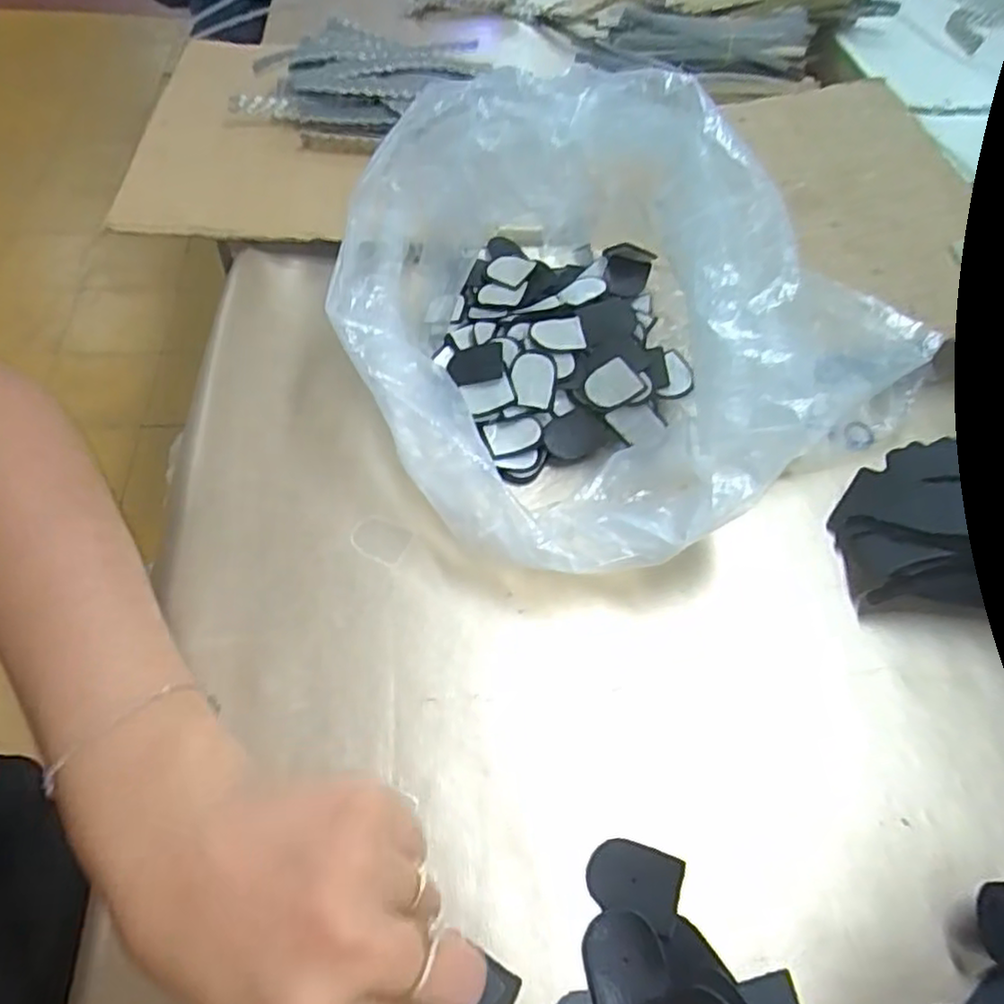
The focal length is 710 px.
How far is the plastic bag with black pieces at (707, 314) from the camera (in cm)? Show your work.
Edges: (401, 116), (762, 496)
Actual size ~ 26.5 cm
Size in the image = sqrt((762 - 401)**2 + (496 - 116)**2) = 524 px
Distance from the camera = focal length * actual size / size in the image = 710 * 26.5 / 524 = 35.9 cm
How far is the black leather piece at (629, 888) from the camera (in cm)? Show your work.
Edges: (587, 863), (678, 902)
Actual size ~ 3.8 cm
Size in the image = sqrt((678 - 587)**2 + (902 - 863)**2) = 99 px
Distance from the camera = focal length * actual size / size in the image = 710 * 3.8 / 99 = 27.3 cm
